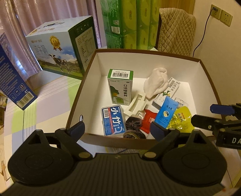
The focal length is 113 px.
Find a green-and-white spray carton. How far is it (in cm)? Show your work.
Pixel: (120, 87)
Endpoints: (108, 86), (131, 88)
Size in pixels = √((131 − 108)² + (88 − 86)²) = 23 px
Actual size ≈ 5.5 cm
Depth = focal length × actual size ÷ size in pixels = 113 × 5.5 ÷ 23 = 27.0 cm
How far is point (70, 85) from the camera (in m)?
0.39
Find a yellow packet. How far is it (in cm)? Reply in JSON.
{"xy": [180, 120], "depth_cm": 27.1}
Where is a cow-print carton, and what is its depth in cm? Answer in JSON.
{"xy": [57, 50], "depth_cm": 30.6}
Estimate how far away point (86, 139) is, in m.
0.22
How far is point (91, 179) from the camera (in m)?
0.04
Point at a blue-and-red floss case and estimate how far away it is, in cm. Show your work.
Pixel: (114, 120)
Endpoints: (101, 121), (123, 118)
Size in pixels = √((123 − 101)² + (121 − 118)²) = 22 px
Actual size ≈ 5.4 cm
Depth = focal length × actual size ÷ size in pixels = 113 × 5.4 ÷ 22 = 27.7 cm
